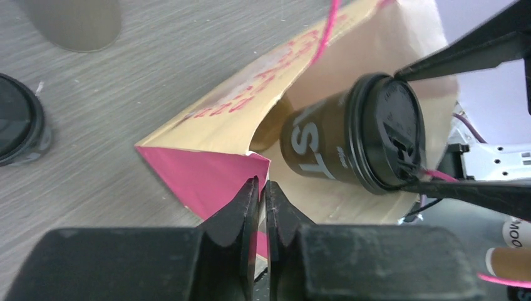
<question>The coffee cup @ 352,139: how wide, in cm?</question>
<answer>Probably around 10.7 cm.</answer>
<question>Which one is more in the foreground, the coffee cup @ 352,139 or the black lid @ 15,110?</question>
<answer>The coffee cup is in front.</answer>
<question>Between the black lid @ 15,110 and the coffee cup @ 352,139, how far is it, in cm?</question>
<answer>About 28.6 cm, straight-line.</answer>
